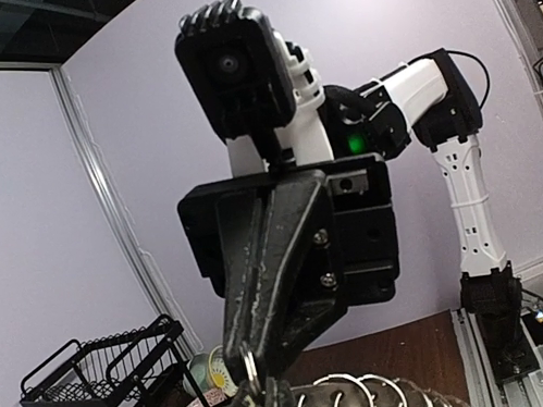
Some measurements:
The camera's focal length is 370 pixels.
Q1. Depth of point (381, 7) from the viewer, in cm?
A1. 61.3 cm

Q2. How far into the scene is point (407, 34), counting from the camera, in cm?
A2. 61.3 cm

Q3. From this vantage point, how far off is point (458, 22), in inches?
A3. 22.6 in

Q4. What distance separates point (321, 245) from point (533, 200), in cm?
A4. 68.8 cm

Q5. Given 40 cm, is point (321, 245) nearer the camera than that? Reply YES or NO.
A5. YES

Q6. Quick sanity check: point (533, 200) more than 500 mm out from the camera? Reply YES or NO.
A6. YES

